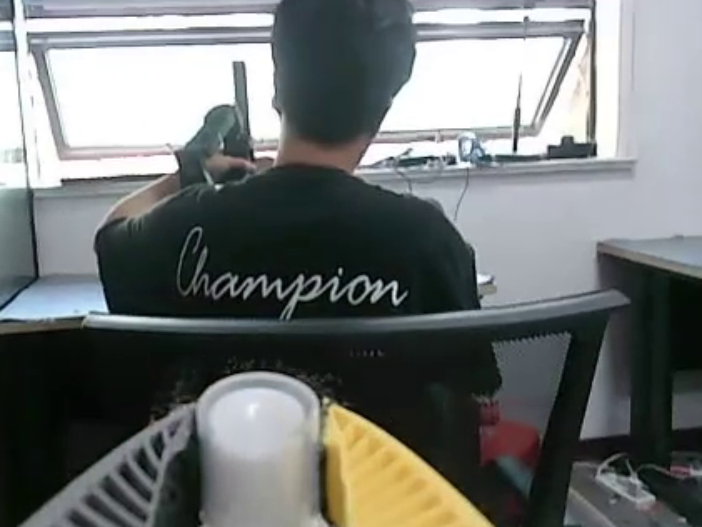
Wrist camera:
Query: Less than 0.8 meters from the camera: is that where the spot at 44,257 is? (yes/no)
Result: No.
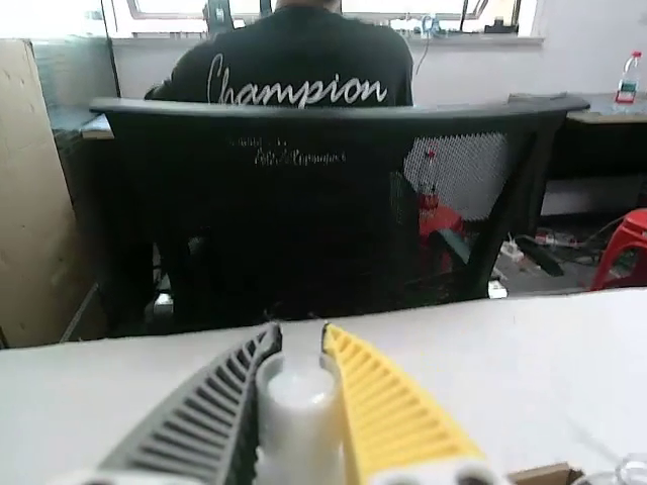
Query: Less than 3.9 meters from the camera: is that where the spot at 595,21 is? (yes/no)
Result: Yes.
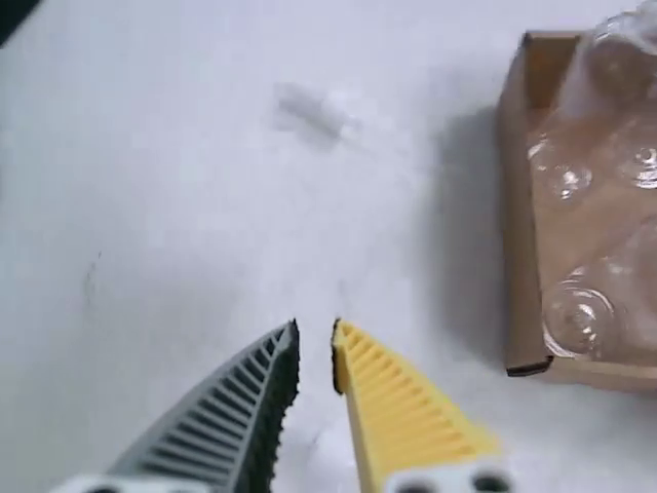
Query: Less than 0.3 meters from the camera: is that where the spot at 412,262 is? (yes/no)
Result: Yes.
